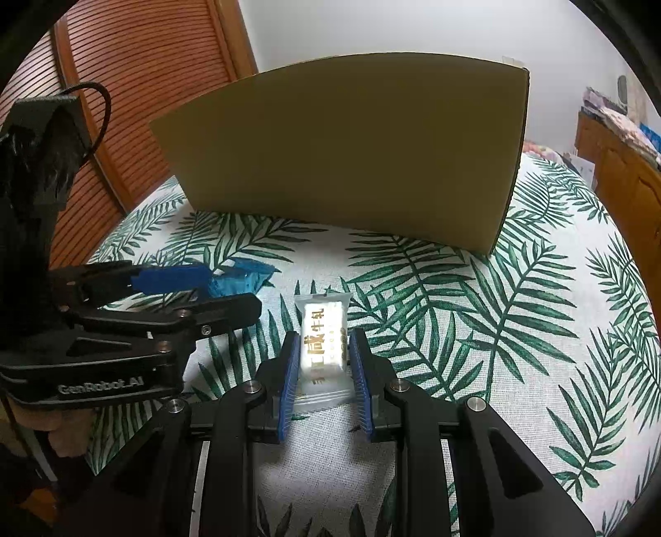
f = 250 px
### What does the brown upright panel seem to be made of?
It seems to be made of cardboard.

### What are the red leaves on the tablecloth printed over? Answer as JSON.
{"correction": "the leaves are green, not red", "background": "white"}

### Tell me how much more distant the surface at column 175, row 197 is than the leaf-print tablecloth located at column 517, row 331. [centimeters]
20.9 cm

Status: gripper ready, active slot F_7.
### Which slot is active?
Slot F_7

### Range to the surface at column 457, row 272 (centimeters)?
14.5 cm

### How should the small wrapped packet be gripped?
Gently, by its sides

